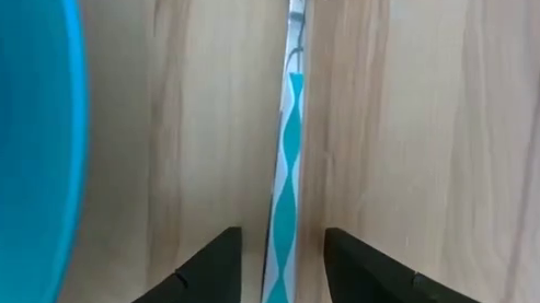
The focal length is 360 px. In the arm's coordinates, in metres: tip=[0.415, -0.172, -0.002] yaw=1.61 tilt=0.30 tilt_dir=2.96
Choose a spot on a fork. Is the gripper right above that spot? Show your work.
Fork: pixel (285, 204)
Going straight down, the gripper lands at: (285, 246)
Offset right in the image ≈ -0.001 m
Offset up in the image ≈ 0.014 m
Image right, in the arm's axes = (cos(yaw), sin(yaw)) = (cos(1.61), sin(1.61)) = (-0.039, 0.999)
Image up, in the arm's axes = (-sin(yaw), cos(yaw)) = (-0.999, -0.039)
Move = offset right · image right + offset up · image up = -0.001 · (-0.039, 0.999) + 0.014 · (-0.999, -0.039) = (-0.014, -0.002) m
Goal = tip + move = (0.415, -0.172) + (-0.014, -0.002) = (0.401, -0.174) m
Distance to move = √((-0.014)² + (-0.002)²) = 0.014 m
Lined up (within 0.02 m)? 0.014 < 0.02, so yes
